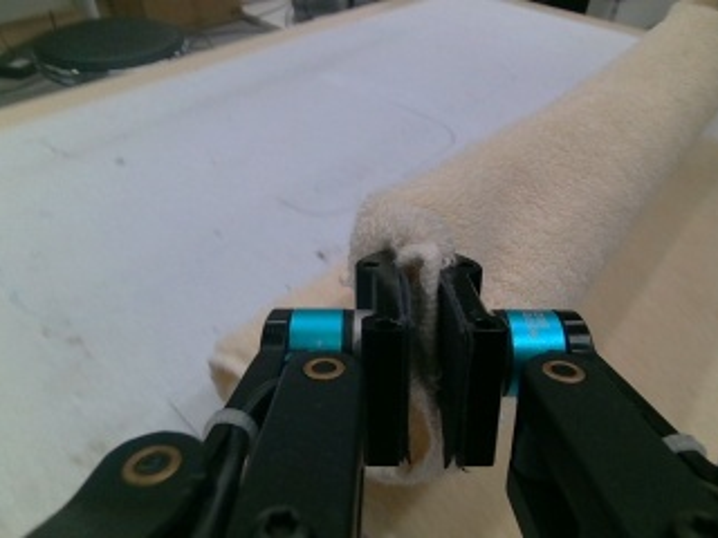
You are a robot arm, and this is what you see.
How far away from the viewer does the surface at <422, 373> sit? No need to be exact. Roughly 0.09 metres.
Range to the surface at <137, 418>? No need to be exact. Its depth is about 0.18 metres.
From where this photo was taken, how far away is the surface at <14, 39>? No need to be exact. I'd estimate 1.93 metres.
Tell me how far it is between the surface at <14, 39> and the surface at <593, 462>. No need to be exact. Roughly 2.51 metres in a straight line.
